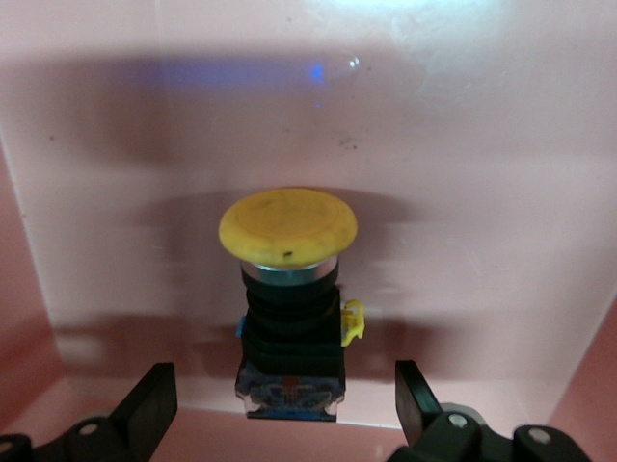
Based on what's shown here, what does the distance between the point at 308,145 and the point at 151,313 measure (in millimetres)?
92

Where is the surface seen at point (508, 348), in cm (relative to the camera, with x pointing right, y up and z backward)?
(7.8, -4.6, -14.5)

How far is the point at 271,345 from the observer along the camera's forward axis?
0.116m

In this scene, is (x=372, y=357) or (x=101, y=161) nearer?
(x=101, y=161)

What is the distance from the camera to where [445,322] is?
0.465ft

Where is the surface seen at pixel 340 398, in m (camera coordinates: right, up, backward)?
(0.010, -0.056, -0.125)

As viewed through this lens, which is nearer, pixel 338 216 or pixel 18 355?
pixel 338 216

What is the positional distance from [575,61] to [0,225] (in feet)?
0.609

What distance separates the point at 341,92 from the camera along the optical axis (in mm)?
108

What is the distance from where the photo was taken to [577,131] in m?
0.108

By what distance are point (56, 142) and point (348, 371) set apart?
0.136m

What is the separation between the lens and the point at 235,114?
0.112m

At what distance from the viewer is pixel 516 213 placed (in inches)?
4.75

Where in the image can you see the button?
[288,289]

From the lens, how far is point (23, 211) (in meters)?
0.131

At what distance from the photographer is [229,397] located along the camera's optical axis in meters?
0.167

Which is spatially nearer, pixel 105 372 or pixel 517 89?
pixel 517 89

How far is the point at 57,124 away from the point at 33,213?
36mm
